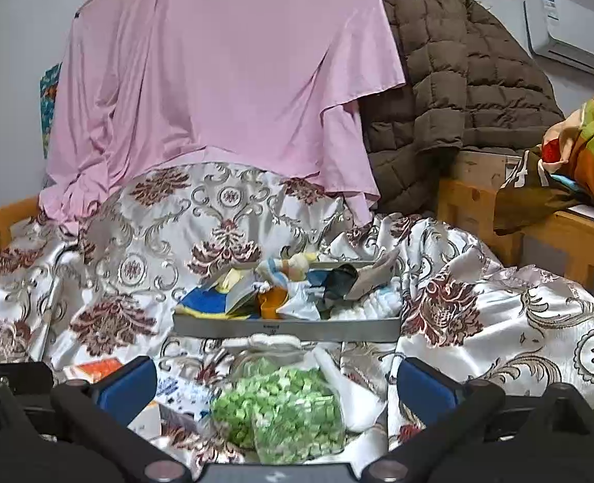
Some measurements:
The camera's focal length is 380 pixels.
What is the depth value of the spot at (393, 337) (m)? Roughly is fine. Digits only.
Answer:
0.50
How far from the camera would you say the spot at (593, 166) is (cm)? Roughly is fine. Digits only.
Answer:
41
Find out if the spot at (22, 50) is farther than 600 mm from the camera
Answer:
Yes.
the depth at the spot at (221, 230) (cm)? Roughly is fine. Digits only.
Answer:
84
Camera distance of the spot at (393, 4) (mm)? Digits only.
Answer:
884
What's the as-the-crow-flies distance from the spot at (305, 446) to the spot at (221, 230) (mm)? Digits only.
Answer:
585
